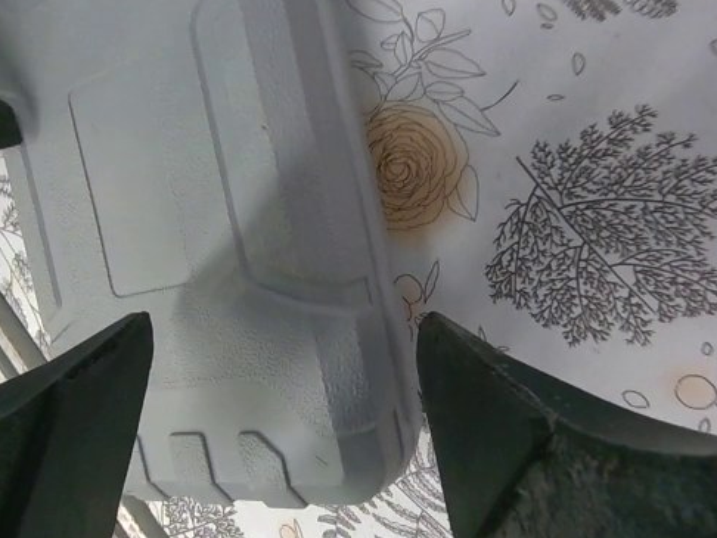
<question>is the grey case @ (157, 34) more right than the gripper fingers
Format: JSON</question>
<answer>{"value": false}</answer>
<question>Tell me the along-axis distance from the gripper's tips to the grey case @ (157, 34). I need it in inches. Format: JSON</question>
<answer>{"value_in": 2.4}</answer>
